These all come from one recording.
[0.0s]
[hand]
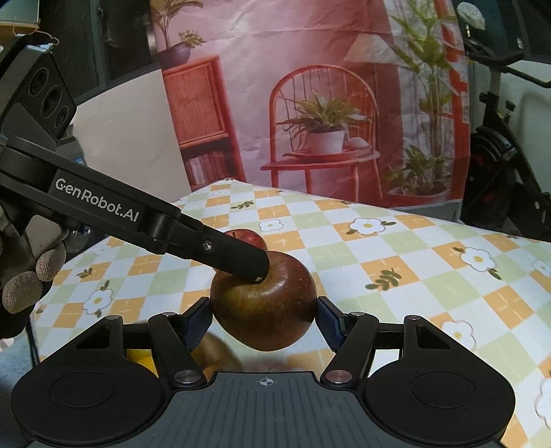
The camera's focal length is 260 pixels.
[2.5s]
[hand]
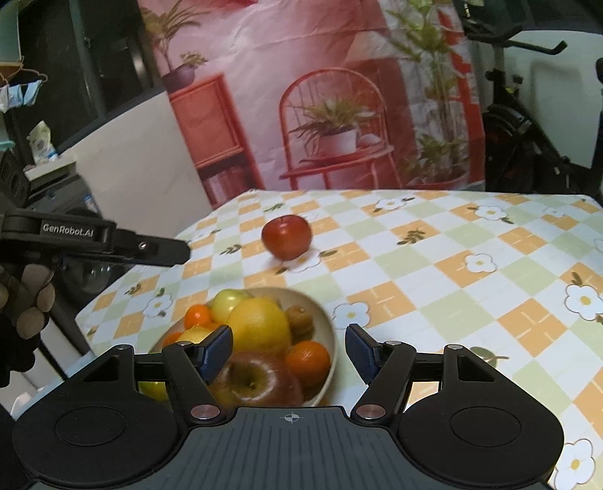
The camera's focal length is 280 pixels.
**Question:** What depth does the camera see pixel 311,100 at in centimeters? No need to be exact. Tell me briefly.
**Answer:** Maybe 88 cm.

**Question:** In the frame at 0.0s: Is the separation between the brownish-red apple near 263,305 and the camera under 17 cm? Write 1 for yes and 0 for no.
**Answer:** 1

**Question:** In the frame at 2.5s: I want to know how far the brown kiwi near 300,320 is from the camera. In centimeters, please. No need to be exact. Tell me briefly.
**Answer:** The brown kiwi near 300,320 sits about 25 cm away.

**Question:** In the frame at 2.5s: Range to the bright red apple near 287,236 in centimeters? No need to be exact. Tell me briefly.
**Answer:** Somewhere near 37 cm.

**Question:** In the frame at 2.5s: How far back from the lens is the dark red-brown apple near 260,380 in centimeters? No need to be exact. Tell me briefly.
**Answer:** Looks like 17 cm.

